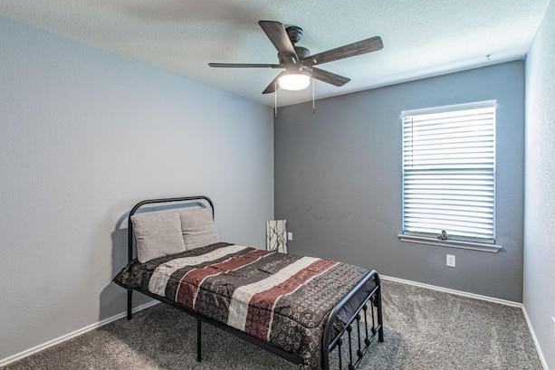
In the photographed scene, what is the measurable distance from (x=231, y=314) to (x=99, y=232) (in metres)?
1.57

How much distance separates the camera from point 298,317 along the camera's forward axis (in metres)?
1.62

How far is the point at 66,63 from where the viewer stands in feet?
7.74

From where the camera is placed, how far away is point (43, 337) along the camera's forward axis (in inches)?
88.4

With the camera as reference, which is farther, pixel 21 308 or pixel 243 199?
pixel 243 199

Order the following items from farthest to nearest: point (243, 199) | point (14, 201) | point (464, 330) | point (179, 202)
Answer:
point (243, 199)
point (179, 202)
point (464, 330)
point (14, 201)

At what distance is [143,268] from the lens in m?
2.44

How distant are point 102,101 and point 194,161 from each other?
3.68 feet

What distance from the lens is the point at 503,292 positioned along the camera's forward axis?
9.68ft

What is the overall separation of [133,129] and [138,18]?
1.11 m

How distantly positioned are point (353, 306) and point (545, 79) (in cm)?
211

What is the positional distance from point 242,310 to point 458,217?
8.81ft

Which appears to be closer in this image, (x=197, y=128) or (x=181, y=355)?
(x=181, y=355)

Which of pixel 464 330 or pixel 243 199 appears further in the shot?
pixel 243 199

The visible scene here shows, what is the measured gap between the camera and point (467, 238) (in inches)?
124

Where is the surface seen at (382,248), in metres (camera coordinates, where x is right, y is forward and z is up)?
(1.36, 3.69, -0.82)

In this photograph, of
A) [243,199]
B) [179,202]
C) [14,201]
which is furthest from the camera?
[243,199]

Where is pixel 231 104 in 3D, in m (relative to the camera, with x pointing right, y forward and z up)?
(-0.64, 3.89, 1.11)

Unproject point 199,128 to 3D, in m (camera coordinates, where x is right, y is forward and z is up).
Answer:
(-0.96, 3.46, 0.69)

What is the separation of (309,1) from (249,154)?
2.56m

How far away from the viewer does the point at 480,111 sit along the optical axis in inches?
120

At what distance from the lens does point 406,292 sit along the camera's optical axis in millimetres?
3255

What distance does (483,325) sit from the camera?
2.55m
